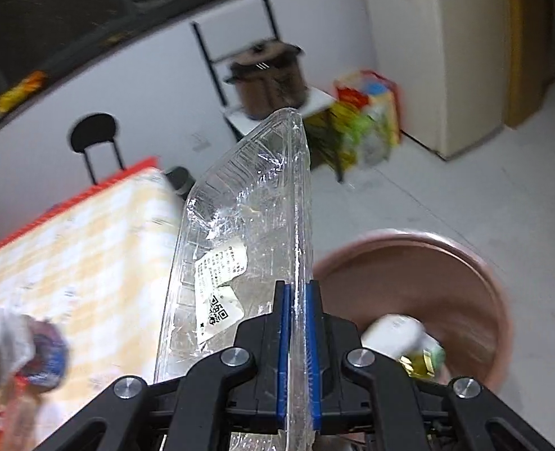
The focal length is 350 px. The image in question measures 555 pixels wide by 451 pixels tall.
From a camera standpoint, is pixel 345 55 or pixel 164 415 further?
pixel 345 55

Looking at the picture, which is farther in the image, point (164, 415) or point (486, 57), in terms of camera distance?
point (486, 57)

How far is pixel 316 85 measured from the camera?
1638 mm

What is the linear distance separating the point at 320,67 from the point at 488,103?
2.791ft

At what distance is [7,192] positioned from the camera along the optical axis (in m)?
1.262

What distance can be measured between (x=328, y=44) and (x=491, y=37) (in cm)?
79.5

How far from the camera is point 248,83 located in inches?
45.71

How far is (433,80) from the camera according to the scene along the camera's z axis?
122.3 cm

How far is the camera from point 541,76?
1349 millimetres

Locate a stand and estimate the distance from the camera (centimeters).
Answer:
(320, 102), 128.3 centimeters

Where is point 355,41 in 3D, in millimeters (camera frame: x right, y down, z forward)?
(394, -942, 1565)

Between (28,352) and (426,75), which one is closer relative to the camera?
(28,352)

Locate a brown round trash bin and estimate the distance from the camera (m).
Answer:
[452, 276], 0.382 m

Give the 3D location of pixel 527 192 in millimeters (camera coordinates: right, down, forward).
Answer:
(1058, -124, 1187)

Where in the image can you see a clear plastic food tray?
(238,270)

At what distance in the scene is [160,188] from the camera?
578mm

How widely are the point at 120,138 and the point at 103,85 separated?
261 mm

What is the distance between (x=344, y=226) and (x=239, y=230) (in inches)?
48.83

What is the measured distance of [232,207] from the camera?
0.185m

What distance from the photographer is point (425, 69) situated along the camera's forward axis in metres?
1.229
